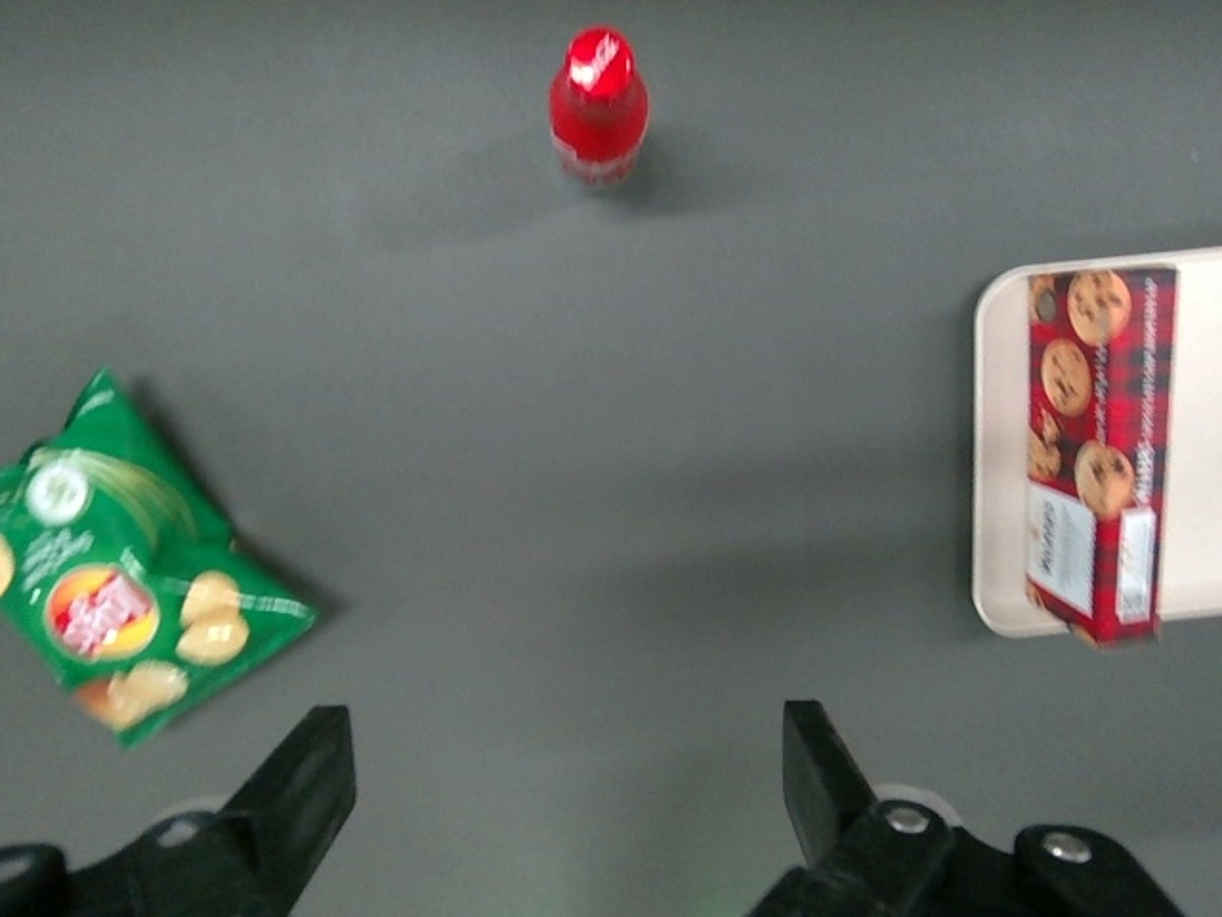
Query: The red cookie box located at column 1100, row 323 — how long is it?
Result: 9.1 inches
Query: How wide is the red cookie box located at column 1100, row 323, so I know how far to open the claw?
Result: 3.3 inches
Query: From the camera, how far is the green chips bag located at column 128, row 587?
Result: 17.7 inches
